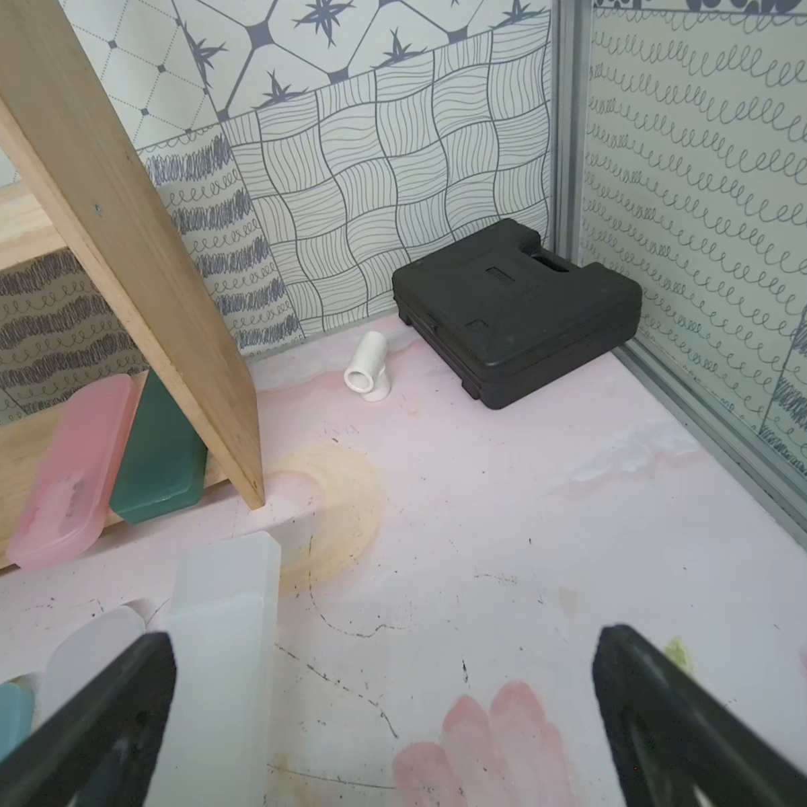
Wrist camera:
1. Could you tell me how far to the left or right the green case at (164, 460) is from the fingers? Tell me briefly.
Estimate: 0.189 m to the left.
2. How far ahead of the fingertips, along the gripper's axis, is the frosted pink pencil case at (65, 511)? Tell me briefly.
0.239 m along the approach axis.
3. What forward distance along the tool axis separates the fingertips from the green case at (164, 460)? Tell me briefly.
It's 0.264 m.
4. How far laterally do the gripper fingers have to travel to be aligned with the frosted pink pencil case at (65, 511)? Tell me briefly.
0.271 m to the left.
